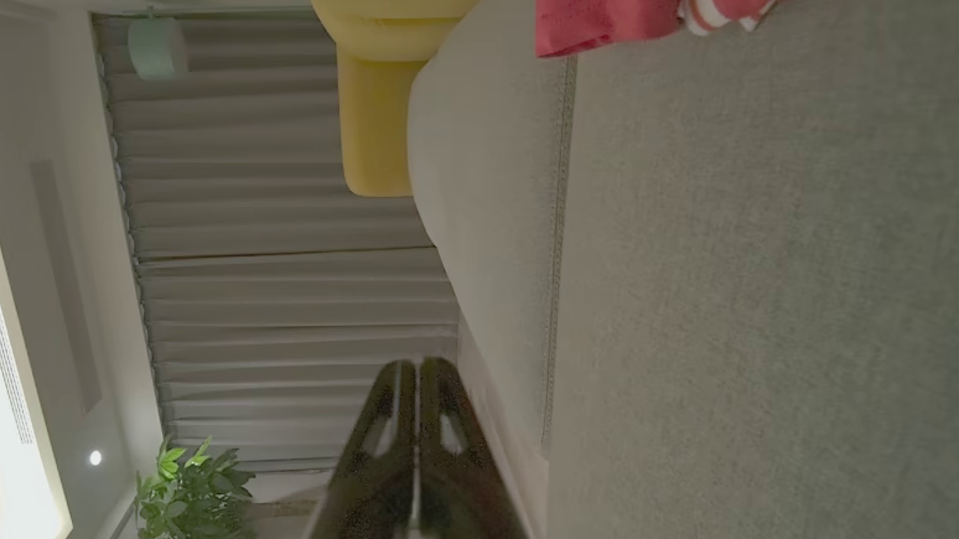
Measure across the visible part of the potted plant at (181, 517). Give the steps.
Real span ~ 56.9 cm
Edge pixels: (137, 520), (244, 513)
Span in the image = sqrt((244 - 137)**2 + (520 - 513)**2) = 107 px
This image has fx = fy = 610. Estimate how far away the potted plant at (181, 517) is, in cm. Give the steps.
Distance from the camera = focal length * real span / span in the image = 610 * 56.9 / 107 = 324.4 cm
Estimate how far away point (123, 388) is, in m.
3.683
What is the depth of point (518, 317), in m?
0.658
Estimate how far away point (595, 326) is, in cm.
32.4
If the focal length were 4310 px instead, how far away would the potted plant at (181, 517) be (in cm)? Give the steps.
Distance from the camera = focal length * real span / span in the image = 4310 * 56.9 / 107 = 2292.0 cm
